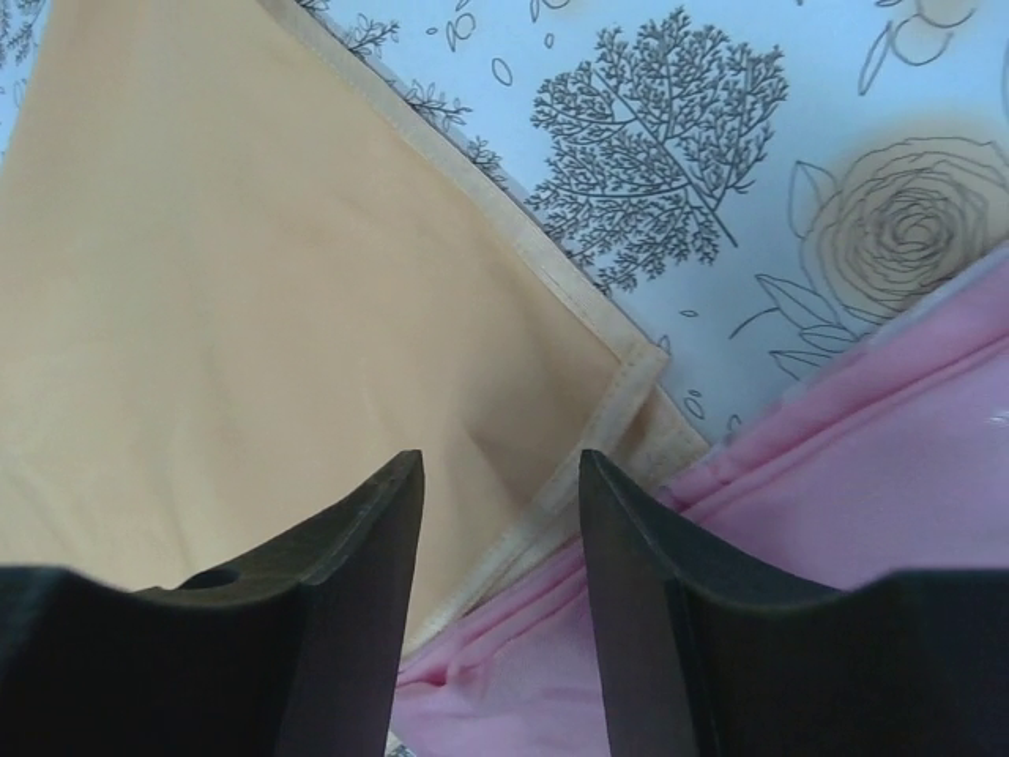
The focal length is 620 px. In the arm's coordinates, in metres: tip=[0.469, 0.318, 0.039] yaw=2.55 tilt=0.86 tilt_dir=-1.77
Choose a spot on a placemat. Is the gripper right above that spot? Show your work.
Placemat: pixel (883, 475)
Where the gripper would land: (529, 450)
Error right in the image ≈ 0.082 m
Error up in the image ≈ 0.003 m
Image right, in the arm's axes = (cos(yaw), sin(yaw)) = (cos(2.55), sin(2.55)) = (-0.830, 0.558)
Image up, in the arm's axes = (-sin(yaw), cos(yaw)) = (-0.558, -0.830)
Move = error right · image right + error up · image up = 0.082 · (-0.830, 0.558) + 0.003 · (-0.558, -0.830) = (-0.070, 0.043) m
Goal = tip + move = (0.469, 0.318) + (-0.070, 0.043) = (0.399, 0.361) m
Distance to move = √((-0.070)² + 0.043²) = 0.082 m
Lined up (within 0.02 m)? 0.082 ≥ 0.02, so no
